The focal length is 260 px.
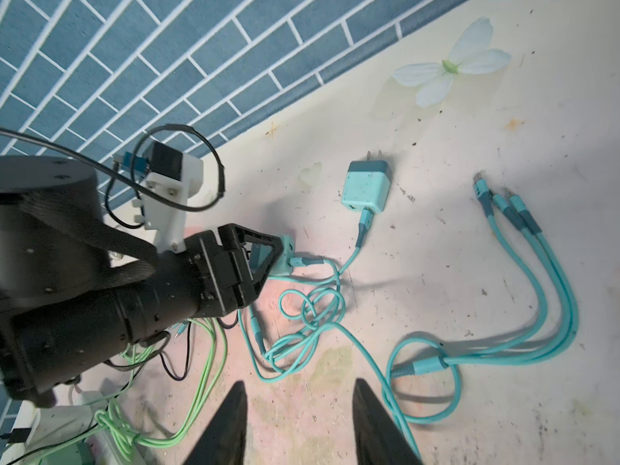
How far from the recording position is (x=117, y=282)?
0.162 m

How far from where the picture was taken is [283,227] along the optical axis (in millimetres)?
337

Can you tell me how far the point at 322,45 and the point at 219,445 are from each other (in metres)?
0.456

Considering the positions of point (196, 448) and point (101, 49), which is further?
point (101, 49)

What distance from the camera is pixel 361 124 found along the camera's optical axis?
0.341 meters

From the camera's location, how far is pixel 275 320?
287 mm

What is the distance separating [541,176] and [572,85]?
0.277 feet

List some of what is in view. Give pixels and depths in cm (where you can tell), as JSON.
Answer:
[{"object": "plug", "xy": [286, 258], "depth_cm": 29.4}, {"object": "three-headed teal cable", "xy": [536, 285]}]

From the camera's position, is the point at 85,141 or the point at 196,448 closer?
the point at 196,448

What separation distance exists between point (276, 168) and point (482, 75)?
0.845 feet

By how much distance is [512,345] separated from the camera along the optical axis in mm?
180

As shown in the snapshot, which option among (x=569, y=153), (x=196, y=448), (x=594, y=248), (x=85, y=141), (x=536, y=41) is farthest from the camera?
(x=85, y=141)

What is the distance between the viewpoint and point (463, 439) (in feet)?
0.583

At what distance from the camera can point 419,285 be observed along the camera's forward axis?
231 millimetres

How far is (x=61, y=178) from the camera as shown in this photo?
0.404ft

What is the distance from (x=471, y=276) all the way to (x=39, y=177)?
11.05 inches

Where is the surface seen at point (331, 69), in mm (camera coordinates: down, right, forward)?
(-241, 34, 430)

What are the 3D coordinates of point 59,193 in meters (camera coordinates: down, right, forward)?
(-0.017, -0.116, 0.115)
